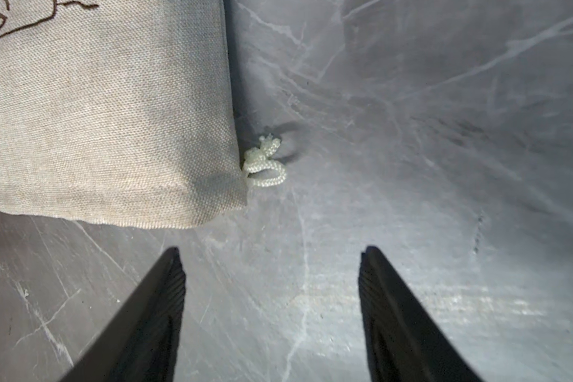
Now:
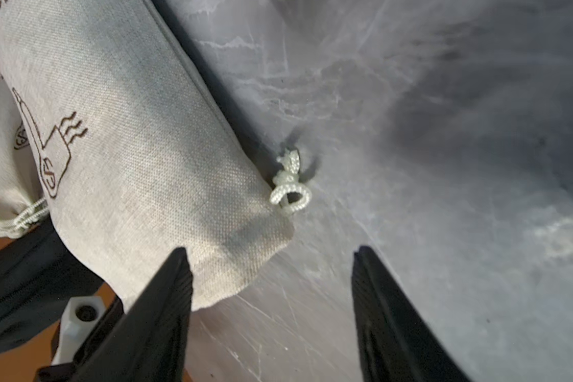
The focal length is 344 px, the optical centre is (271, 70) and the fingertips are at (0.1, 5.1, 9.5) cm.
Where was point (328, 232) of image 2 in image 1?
[261, 213]
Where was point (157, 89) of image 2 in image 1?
[194, 20]
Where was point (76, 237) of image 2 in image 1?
out of view
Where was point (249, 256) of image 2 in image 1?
[211, 203]
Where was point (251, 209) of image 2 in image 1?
[224, 165]
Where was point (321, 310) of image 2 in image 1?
[199, 276]
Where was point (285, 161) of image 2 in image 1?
[265, 142]
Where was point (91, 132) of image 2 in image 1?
[101, 11]
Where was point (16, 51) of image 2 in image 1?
out of view
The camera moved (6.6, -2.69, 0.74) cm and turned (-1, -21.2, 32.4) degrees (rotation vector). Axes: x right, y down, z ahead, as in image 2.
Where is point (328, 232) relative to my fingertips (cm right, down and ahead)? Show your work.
Same point in image 1: (261, 213)
Lens distortion: small
Without the rotation = (261, 213) rotated by (1, 21.2, -32.4) degrees = (473, 165)
Parallax in x = 473 - 328 = 145 px
Pixels from centre = 473 - 271 = 202 px
Depth = (focal length · move right - pixels from centre · move ahead) / parallax = (344 · 6.6 - 202 · 0.74) / 145 = (2270.4 - 149.48) / 145 = 2120.92 / 145 = 14.6 cm
Right of the camera ≈ 2.4 cm
Down from the camera ≈ 6.4 cm
From the fingertips = (right, down, depth) - fingertips = (2.4, 6.4, 14.6) - (0.1, 5.1, 9.5) = (2.3, 1.3, 5.1) cm
Between the fingers? no
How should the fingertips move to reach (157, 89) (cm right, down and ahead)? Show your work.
Same point in image 1: (194, 20)
Lens distortion: small
Without the rotation = (194, 20) rotated by (1, 21.2, -32.4) degrees = (300, 29)
Parallax in x = 300 - 157 = 143 px
Pixels from centre = 300 - 271 = 29 px
Depth = (focal length · move right - pixels from centre · move ahead) / parallax = (344 · 6.6 - 29 · 0.74) / 143 = (2270.4 - 21.46) / 143 = 2248.94 / 143 = 15.7 cm
Right of the camera = (x - centre x) · depth / focal length = (157 - 271) · 15.7 / 344 = -5.2 cm
Down from the camera = (y - centre y) · depth / focal length = (89 - 70) · 15.7 / 344 = 0.9 cm
From the fingertips = (right, down, depth) - fingertips = (-5.2, 0.9, 15.7) - (0.1, 5.1, 9.5) = (-5.3, -4.2, 6.2) cm
Between the fingers? no
